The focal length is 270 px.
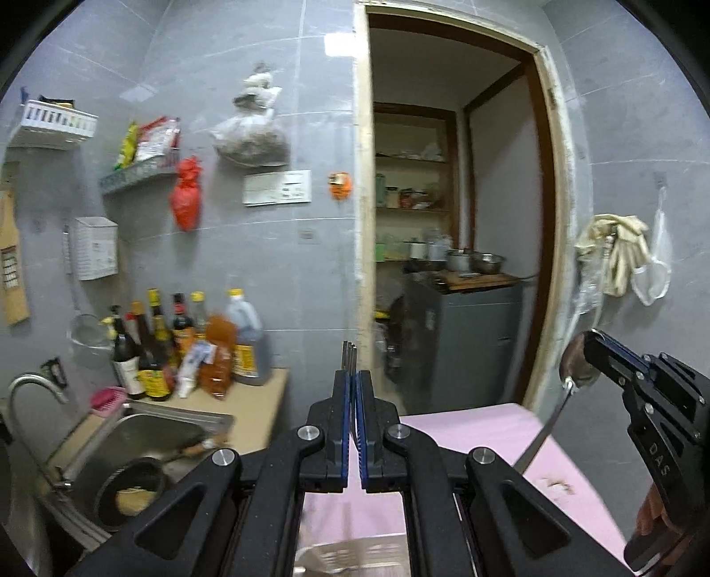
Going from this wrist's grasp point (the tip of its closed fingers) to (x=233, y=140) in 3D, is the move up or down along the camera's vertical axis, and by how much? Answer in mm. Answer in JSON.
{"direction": "up", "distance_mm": 426}

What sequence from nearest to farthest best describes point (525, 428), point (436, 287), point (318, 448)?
point (318, 448)
point (525, 428)
point (436, 287)

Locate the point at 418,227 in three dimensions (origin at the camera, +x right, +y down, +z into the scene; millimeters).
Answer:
(527, -642, 2012)

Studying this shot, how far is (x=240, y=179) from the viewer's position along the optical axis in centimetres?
61.9

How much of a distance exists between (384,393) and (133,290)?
166.2 centimetres

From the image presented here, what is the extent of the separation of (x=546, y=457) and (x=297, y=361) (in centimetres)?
69.4

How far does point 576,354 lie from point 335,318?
0.644 metres

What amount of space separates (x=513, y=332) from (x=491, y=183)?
91.5 centimetres

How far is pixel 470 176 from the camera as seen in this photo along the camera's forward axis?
164.5 cm

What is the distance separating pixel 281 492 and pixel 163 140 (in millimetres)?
809

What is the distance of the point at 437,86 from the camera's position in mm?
1466

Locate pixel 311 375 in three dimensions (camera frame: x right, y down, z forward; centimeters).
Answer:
(-11.8, 19.6, 79.6)

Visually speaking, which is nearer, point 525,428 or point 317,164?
point 525,428

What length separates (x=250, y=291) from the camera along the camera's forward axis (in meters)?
0.712

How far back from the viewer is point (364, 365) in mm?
804

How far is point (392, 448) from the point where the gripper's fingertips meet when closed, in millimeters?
57

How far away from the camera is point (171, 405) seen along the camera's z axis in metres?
0.563

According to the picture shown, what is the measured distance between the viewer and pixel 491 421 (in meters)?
0.511

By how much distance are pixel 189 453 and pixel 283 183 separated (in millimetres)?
667

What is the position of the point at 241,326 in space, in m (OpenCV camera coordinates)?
(-0.277, 0.044, 0.652)

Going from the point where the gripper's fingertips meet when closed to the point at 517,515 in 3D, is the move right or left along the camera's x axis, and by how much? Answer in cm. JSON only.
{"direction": "right", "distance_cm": 4.5}

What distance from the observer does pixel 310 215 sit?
2.172ft

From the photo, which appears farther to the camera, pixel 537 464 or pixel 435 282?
pixel 435 282

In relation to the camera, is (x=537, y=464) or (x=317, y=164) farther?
(x=317, y=164)

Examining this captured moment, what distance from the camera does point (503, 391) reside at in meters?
1.328

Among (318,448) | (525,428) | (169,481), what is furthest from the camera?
(525,428)

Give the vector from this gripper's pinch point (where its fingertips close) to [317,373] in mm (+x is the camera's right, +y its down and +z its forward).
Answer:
(-99, 155, 666)
